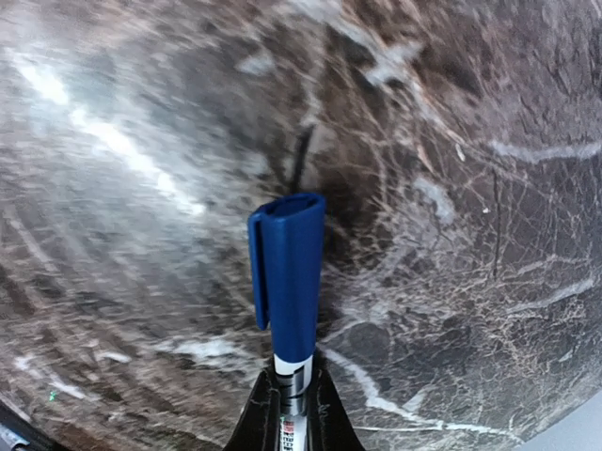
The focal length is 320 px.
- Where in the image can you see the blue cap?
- (289, 272)
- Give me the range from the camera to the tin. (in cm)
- I don't see a tin.
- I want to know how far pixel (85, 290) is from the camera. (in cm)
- Looks like 8.3 cm.
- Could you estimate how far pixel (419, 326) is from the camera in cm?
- I'd say 8.6 cm.
